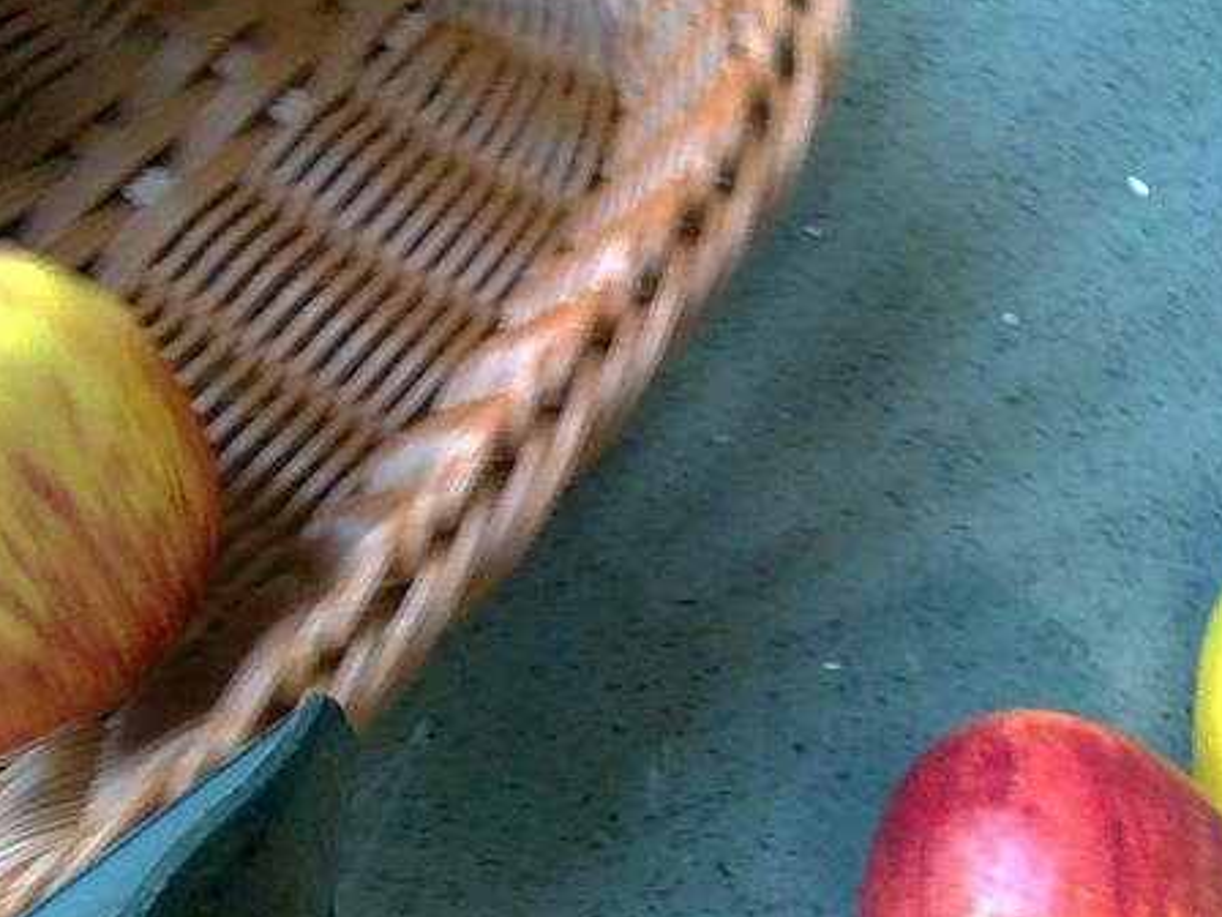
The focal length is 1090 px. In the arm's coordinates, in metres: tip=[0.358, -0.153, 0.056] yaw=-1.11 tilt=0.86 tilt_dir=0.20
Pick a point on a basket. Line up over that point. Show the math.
Basket: pixel (418, 143)
Spot straight below the gripper: (525, 785)
Error right in the picture ≈ -0.035 m
Error up in the picture ≈ 0.135 m
Picture right, in the arm's axes = (cos(yaw), sin(yaw)) = (cos(-1.11), sin(-1.11)) = (0.445, -0.896)
Picture up, in the arm's axes = (-sin(yaw), cos(yaw)) = (0.896, 0.445)
Move = error right · picture right + error up · picture up = -0.035 · (0.445, -0.896) + 0.135 · (0.896, 0.445) = (0.105, 0.091) m
Target = tip + move = (0.358, -0.153) + (0.105, 0.091) = (0.463, -0.062) m
Distance to move = √(0.105² + 0.091²) = 0.139 m
Lined up before moving (within 0.02 m)? 0.139 ≥ 0.02, so no
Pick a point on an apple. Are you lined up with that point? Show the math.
Apple: pixel (17, 484)
Spot straight below the gripper: (525, 785)
Error right in the picture ≈ -0.084 m
Error up in the picture ≈ 0.034 m
Picture right, in the arm's axes = (cos(yaw), sin(yaw)) = (cos(-1.11), sin(-1.11)) = (0.445, -0.896)
Picture up, in the arm's axes = (-sin(yaw), cos(yaw)) = (0.896, 0.445)
Move = error right · picture right + error up · picture up = -0.084 · (0.445, -0.896) + 0.034 · (0.896, 0.445) = (-0.007, 0.090) m
Target = tip + move = (0.358, -0.153) + (-0.007, 0.090) = (0.351, -0.063) m
Distance to move = √((-0.007)² + 0.090²) = 0.090 m
Lined up (within 0.02 m)? 0.090 ≥ 0.02, so no
